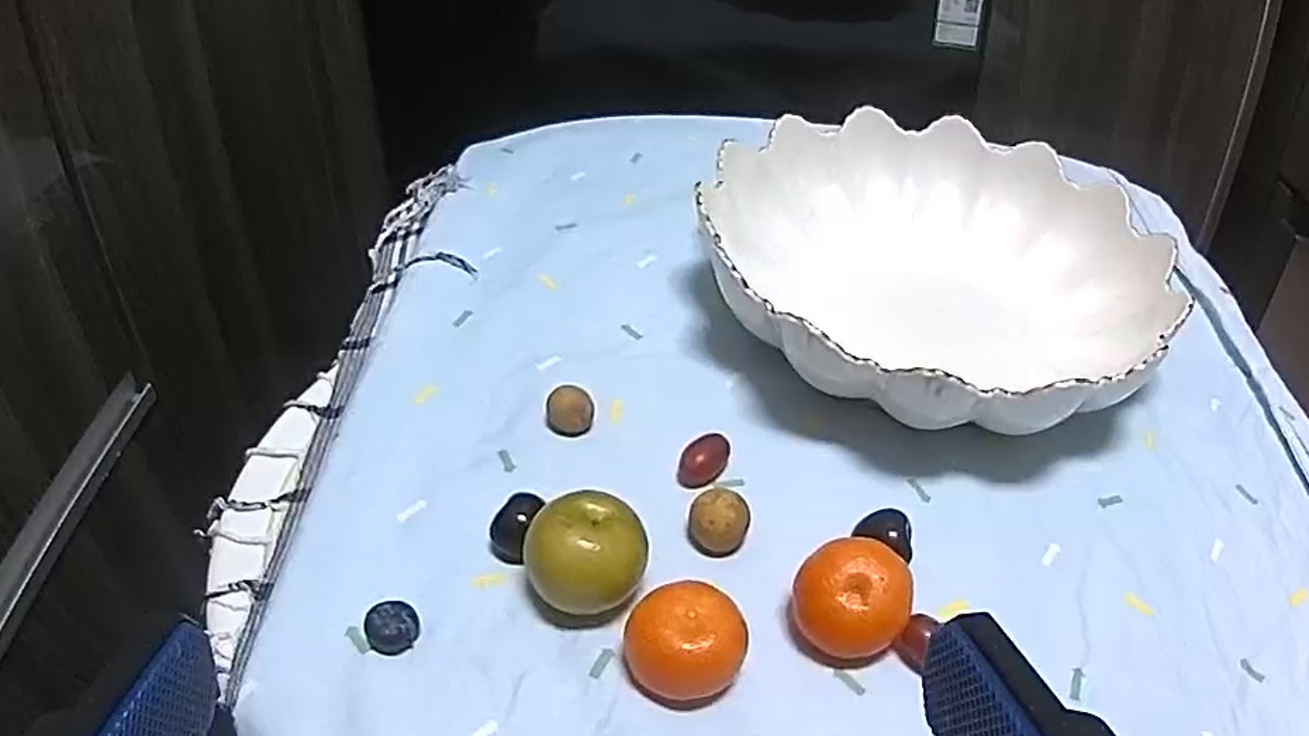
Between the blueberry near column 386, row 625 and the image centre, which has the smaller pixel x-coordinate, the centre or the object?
The object.
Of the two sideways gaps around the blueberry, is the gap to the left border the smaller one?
Yes.
